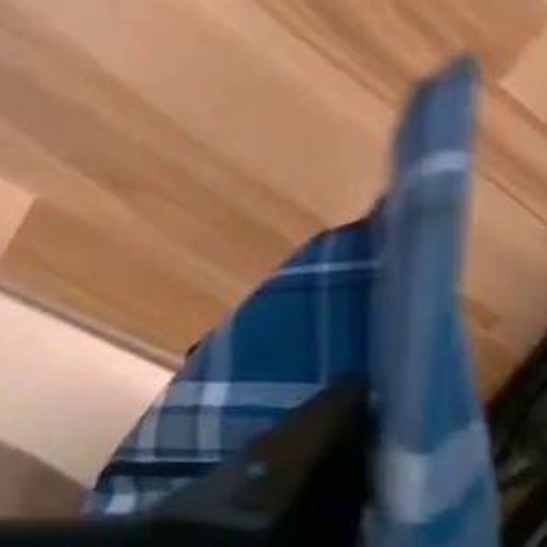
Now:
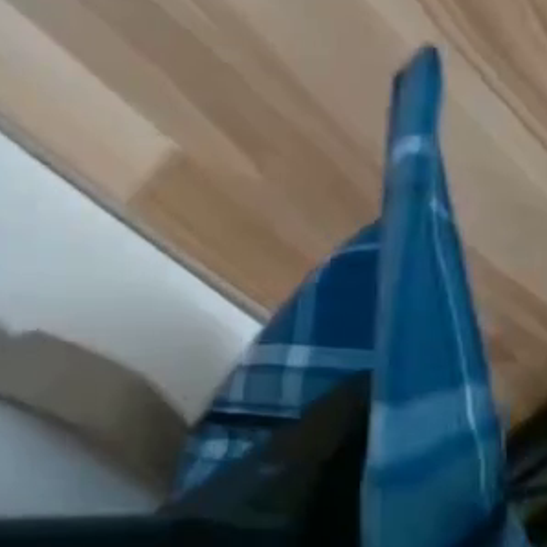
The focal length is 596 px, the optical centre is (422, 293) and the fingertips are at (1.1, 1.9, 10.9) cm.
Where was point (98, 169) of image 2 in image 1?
out of view
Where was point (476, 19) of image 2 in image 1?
[330, 17]
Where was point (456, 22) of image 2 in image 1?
[310, 25]
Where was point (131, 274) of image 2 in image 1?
[5, 338]
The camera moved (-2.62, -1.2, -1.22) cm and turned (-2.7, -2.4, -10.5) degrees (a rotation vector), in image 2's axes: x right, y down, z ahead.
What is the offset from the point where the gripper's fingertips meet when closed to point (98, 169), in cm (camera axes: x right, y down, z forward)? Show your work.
Match in image 1: out of view, so can't triangulate
Depth by eye ≈ 23.6 cm
Right of the camera ≈ -13.0 cm
Down from the camera ≈ -4.9 cm
Offset = (right, down, depth) - fingertips = (-13.0, -4.9, 23.6) - (1.1, 1.9, 10.9) = (-14.1, -6.8, 12.7) cm
Between the fingers? no
